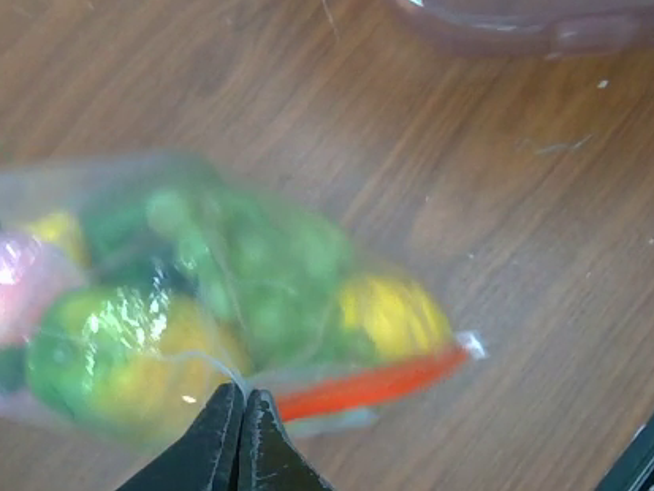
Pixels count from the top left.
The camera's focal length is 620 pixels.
Operator: Distance of the spot at (532, 22) from the lens (cm)? No need to be exact. Number only.
Robot: 44
Operator: How far off is the spot at (352, 243) from whoever took this picture (cm)? No need to be exact. Number only.
Robot: 41
Operator: Depth reading at the spot at (37, 121) (cm)? No need to be exact. Number only.
Robot: 40
Operator: What depth does the camera see the spot at (616, 170) at (cm)? No need to be exact. Number only.
Robot: 43
